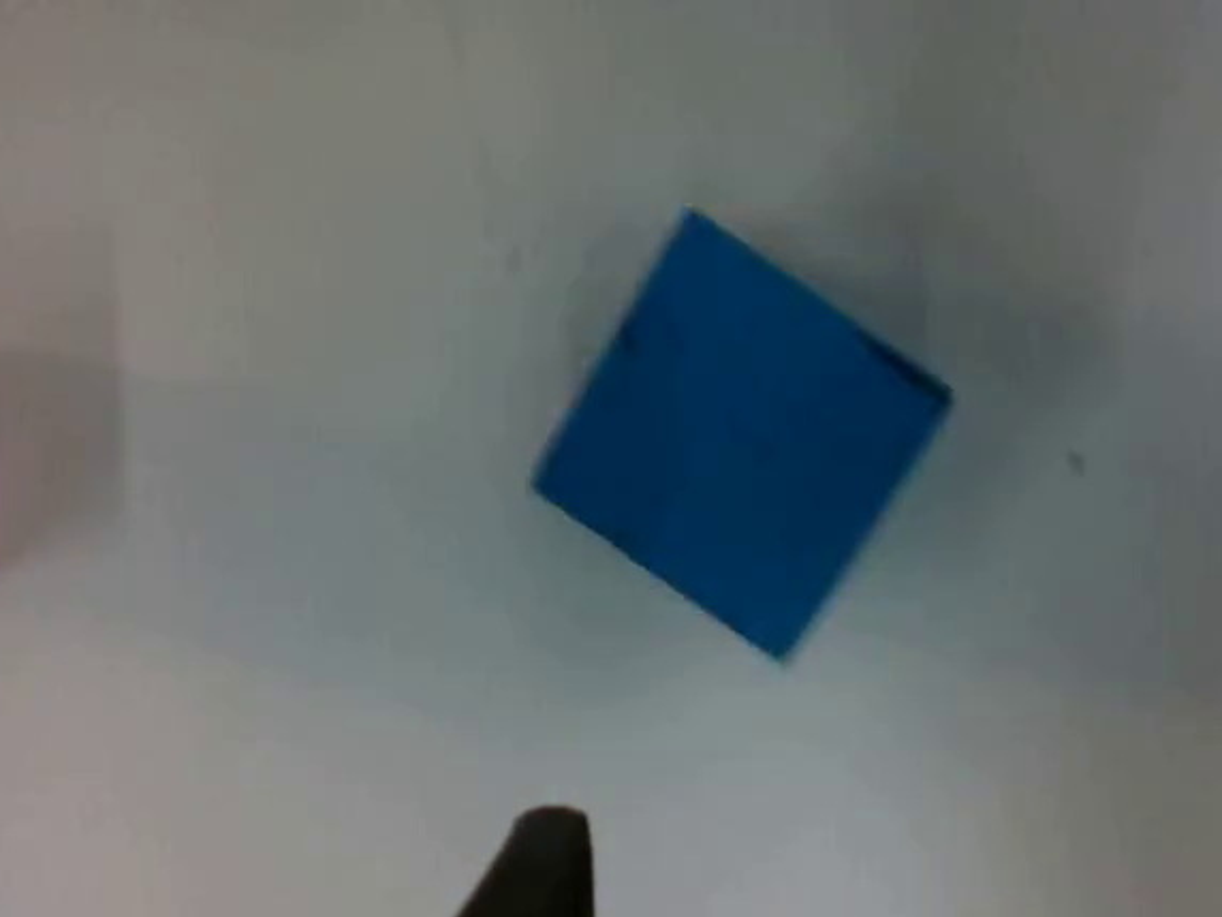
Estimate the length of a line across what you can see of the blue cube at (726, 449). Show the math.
Actual size ≈ 5.3 cm
Endpoints: (645, 568), (828, 302)
Apparent size = √((828 - 645)² + (568 - 302)²) = 323 px
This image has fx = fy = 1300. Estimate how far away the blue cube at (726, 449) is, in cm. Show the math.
Depth = focal length × actual size / apparent size = 1300 × 5.3 / 323 = 21.3 cm
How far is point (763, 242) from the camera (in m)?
0.250
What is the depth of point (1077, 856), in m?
0.252
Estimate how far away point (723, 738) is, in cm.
25.9
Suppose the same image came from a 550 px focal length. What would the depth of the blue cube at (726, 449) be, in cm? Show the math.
Depth = focal length × actual size / apparent size = 550 × 5.3 / 323 = 9.0 cm
